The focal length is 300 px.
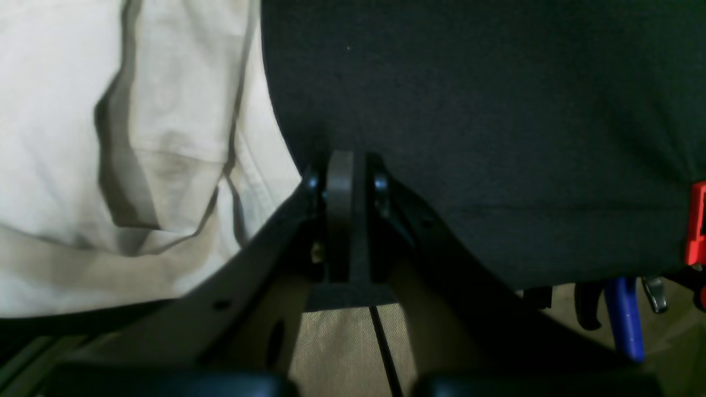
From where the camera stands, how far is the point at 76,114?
0.474ft

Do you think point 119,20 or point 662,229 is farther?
point 662,229

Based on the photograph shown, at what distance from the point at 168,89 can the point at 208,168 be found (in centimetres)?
4.2

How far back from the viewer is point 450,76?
0.525 feet

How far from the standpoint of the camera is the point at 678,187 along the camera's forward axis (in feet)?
0.620

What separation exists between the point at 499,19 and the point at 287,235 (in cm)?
16.0

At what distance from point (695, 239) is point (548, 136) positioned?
133mm

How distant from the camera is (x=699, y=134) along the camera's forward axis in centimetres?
18.2

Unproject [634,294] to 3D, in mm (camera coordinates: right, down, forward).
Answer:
(246, 84, 262)

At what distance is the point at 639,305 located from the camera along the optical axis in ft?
0.866

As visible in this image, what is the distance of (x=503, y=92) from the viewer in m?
0.165

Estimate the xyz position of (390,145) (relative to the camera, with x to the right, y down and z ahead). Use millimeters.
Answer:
(20, -29, 163)

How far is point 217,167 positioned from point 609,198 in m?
0.230

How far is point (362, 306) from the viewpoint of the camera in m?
0.179

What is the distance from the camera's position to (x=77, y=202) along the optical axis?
0.486 ft
